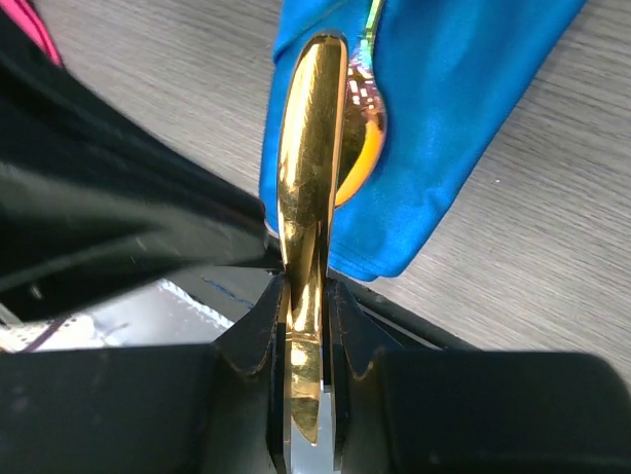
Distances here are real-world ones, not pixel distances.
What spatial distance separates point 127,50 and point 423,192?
0.191 m

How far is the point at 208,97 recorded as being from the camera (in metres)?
0.223

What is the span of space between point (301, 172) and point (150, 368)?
0.082 metres

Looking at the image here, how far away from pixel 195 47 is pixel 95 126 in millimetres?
117

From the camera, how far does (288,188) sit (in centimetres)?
11.3

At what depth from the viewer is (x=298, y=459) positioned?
58.3 centimetres

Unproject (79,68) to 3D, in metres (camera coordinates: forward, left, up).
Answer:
(0.269, 0.158, 0.113)

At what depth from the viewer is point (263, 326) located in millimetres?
94

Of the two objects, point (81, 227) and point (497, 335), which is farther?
point (497, 335)

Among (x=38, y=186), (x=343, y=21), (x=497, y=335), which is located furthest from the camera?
(x=497, y=335)

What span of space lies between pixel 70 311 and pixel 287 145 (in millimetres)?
90

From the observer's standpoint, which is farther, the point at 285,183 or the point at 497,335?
the point at 497,335

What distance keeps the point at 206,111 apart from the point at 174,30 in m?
0.043

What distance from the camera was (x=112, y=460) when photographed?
2.9 centimetres

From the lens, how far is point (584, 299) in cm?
17.6

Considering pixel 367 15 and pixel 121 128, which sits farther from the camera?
pixel 367 15

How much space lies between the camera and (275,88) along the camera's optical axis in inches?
7.05

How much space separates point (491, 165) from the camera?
0.526 ft

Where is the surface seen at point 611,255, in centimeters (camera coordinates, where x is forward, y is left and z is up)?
(15.7, -11.8, -0.7)

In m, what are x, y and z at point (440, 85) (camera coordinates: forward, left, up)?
(0.140, -0.044, 0.053)

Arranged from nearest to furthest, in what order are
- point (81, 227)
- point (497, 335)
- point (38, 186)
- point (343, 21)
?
point (38, 186) < point (81, 227) < point (343, 21) < point (497, 335)

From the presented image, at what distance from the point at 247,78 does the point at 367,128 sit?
0.077 meters

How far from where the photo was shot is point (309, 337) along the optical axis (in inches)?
5.40
